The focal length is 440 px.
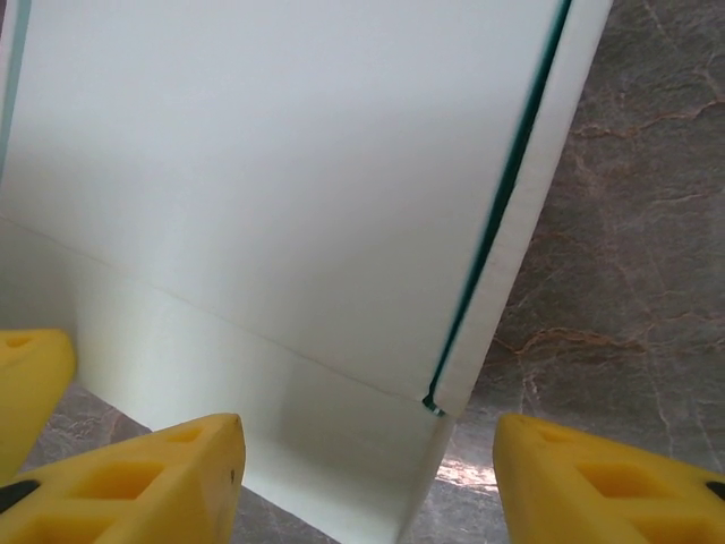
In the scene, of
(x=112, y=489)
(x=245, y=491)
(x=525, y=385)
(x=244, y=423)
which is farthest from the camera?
(x=245, y=491)

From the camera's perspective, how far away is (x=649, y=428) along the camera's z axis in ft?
0.369

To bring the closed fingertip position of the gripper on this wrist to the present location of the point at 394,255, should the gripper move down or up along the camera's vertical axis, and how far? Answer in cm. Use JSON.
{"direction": "up", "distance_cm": 3.8}

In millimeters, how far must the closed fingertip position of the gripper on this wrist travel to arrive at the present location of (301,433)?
14

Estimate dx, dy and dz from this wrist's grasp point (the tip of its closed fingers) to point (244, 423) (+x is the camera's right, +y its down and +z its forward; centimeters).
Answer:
(-2.8, 0.0, 0.7)

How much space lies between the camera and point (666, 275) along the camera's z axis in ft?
0.361

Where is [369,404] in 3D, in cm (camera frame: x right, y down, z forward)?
(0.1, 2.6, 8.6)

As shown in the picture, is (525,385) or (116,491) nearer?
(116,491)

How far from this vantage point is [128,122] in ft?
0.369

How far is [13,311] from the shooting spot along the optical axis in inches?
4.99

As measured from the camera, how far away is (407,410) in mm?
83

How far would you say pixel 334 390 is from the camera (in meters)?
0.089

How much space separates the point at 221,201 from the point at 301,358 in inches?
1.61

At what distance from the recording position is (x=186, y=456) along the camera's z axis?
7.1 centimetres

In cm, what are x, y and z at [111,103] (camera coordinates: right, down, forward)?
(-6.7, -4.3, 11.5)

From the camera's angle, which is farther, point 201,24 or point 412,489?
point 201,24

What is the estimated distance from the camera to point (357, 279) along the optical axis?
8.9 cm

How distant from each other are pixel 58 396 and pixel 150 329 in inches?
1.49

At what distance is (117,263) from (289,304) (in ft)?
0.169

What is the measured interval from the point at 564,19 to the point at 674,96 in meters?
0.053

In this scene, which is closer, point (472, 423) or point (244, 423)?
point (244, 423)

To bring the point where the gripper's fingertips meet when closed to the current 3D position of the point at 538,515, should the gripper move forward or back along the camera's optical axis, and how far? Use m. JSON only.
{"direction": "back", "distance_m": 0.022}

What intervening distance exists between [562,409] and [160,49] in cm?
14.0

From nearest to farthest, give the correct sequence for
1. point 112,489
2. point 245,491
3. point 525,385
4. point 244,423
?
1. point 112,489
2. point 244,423
3. point 525,385
4. point 245,491

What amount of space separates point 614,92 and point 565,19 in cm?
4.7

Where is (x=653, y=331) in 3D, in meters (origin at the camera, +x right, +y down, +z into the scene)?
(0.073, 0.016, 0.111)

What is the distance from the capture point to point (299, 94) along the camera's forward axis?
0.312 ft
